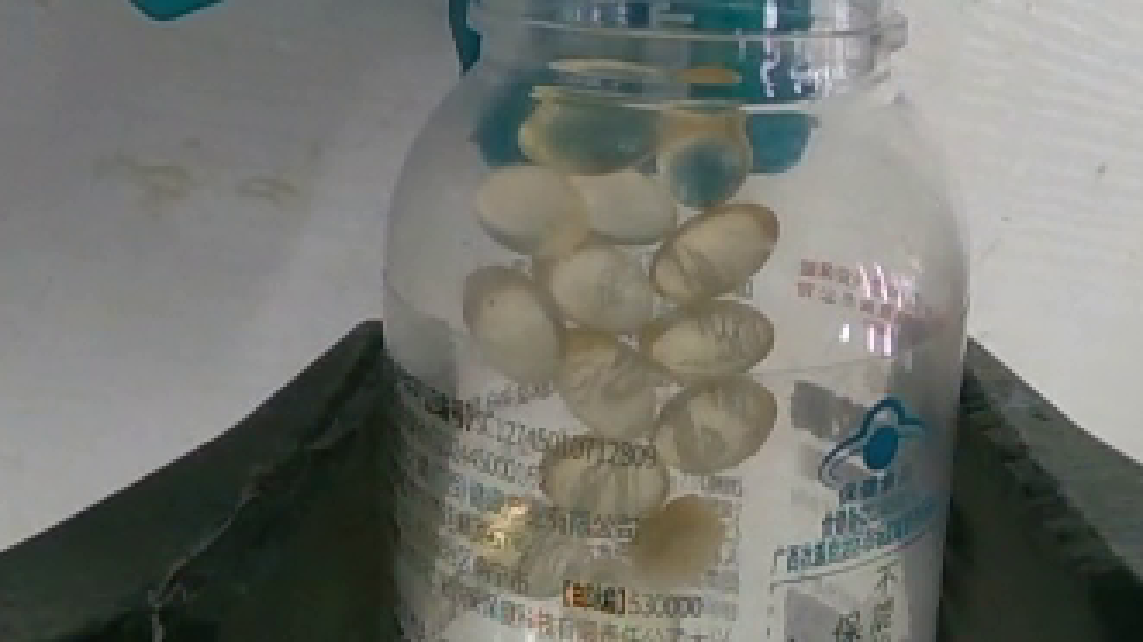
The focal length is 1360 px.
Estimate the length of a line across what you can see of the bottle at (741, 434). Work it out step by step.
Actual size ≈ 4.5 cm
Edges: (395, 434), (951, 434)
Size in the image = 951 − 395 = 556 px
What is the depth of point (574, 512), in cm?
10.0
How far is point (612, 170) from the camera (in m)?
0.099
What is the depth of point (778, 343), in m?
0.099
